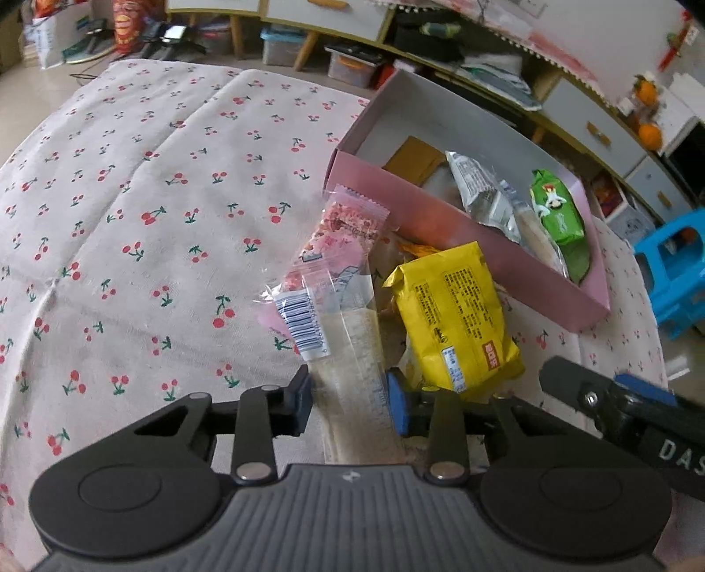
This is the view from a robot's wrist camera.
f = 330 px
When the brown packet @ (414, 156) and the yellow packet @ (454, 315) are compared by distance to the camera, the closer is the yellow packet.
By my estimate, the pink box @ (441, 220) is 200 mm from the camera.
By my estimate, the cherry cloth @ (132, 211) is 180 mm from the camera.
From the viewpoint of this photo, the pink packet @ (342, 233) is 183 mm away.
